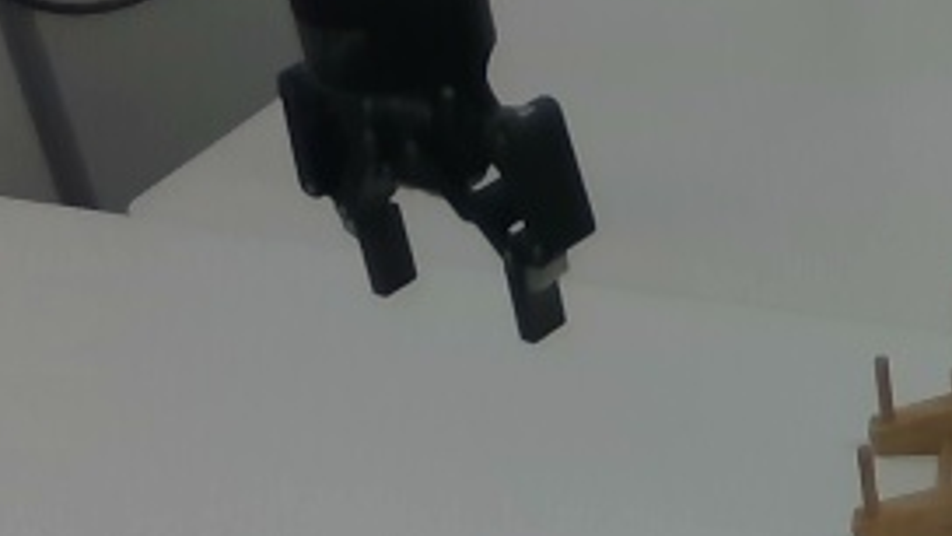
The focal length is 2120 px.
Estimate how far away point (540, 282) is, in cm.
85.1
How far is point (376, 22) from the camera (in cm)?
79.5
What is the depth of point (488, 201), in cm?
83.9
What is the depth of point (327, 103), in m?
0.88
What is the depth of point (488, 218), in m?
0.84
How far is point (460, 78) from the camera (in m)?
0.82
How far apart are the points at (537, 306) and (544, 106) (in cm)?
8.6
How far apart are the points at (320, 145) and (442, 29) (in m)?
0.12
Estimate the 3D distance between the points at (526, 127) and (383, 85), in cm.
5.7
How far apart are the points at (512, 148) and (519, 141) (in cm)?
0.4
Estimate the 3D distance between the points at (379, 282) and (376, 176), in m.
0.05
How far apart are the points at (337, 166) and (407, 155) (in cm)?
8.5
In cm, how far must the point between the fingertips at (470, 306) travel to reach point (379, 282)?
4.5
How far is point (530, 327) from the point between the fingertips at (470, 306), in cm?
5.1
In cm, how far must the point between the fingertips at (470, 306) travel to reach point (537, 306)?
5.5
